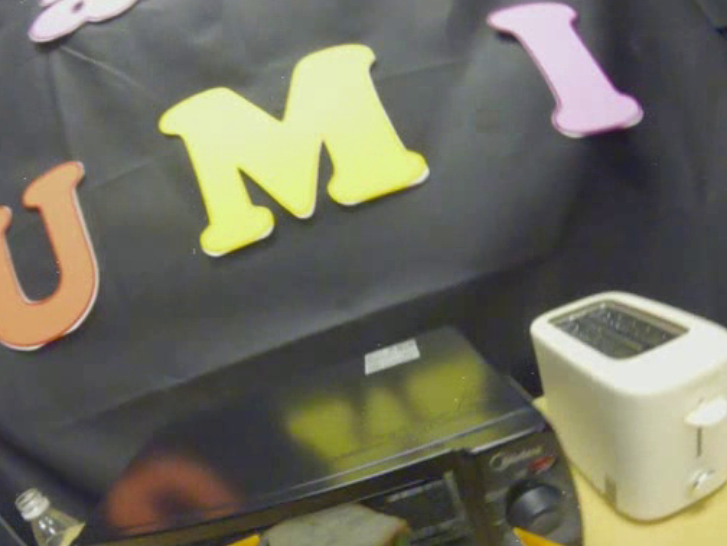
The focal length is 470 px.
estimated 3D distance, the surface at x=670, y=98 to the surface at x=587, y=512 (inches) = 31
larger camera distance the surface at x=28, y=123 or the surface at x=587, y=512 = surface at x=28, y=123
dist the surface at x=638, y=509 to the surface at x=28, y=123 (inches) = 44
